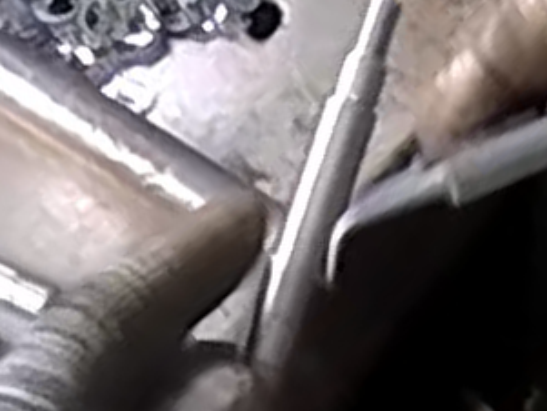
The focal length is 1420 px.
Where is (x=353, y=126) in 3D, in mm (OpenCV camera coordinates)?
(16, -16, 287)

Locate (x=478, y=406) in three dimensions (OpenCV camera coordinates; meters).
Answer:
(0.115, 0.112, 0.781)

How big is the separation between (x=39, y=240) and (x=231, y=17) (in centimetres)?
9.2

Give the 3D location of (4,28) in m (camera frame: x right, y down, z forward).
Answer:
(-0.081, -0.053, 0.439)

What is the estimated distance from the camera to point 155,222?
0.411 meters

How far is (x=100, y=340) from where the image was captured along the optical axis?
265 millimetres

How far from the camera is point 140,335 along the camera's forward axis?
0.885 feet

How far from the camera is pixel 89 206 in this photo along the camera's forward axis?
416 millimetres

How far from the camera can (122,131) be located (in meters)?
0.409

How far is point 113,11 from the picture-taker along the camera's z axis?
0.436 m

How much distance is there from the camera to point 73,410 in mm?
257

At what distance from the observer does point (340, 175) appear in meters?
0.288

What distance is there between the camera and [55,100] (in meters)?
0.414
